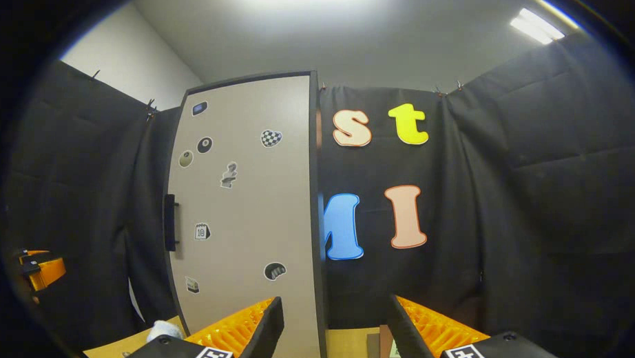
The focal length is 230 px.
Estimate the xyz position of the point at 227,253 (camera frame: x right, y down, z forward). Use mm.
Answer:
(-183, 162, 389)

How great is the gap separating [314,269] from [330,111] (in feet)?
3.307

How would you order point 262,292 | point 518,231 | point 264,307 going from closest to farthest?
point 264,307, point 262,292, point 518,231

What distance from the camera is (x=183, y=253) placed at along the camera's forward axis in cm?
39.5

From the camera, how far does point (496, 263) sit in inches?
22.70

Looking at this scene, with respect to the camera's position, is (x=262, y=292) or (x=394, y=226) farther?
(x=394, y=226)

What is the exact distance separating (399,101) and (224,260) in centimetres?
118.7

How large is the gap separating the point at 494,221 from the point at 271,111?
88.7 centimetres

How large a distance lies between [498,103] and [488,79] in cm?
19.1

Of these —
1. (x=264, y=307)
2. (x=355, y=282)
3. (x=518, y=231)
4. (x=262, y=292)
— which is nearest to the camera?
(x=264, y=307)

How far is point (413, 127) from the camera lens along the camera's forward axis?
40.50 inches

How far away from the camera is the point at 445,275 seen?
0.716 m

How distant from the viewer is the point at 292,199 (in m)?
0.397

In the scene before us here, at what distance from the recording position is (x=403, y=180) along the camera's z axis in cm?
93.5

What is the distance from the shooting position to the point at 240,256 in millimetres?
384

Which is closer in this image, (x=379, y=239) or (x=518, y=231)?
(x=518, y=231)

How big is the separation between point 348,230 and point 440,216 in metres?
0.414

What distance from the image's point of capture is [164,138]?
3.297 ft

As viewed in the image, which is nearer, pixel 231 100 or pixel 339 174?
pixel 231 100

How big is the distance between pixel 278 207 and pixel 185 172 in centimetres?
24.4

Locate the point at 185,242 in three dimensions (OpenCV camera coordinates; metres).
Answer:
(-0.293, 0.144, 0.400)

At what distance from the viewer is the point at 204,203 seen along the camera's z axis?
41.7cm

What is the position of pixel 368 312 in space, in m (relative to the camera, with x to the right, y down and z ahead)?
(0.211, 0.633, 0.745)
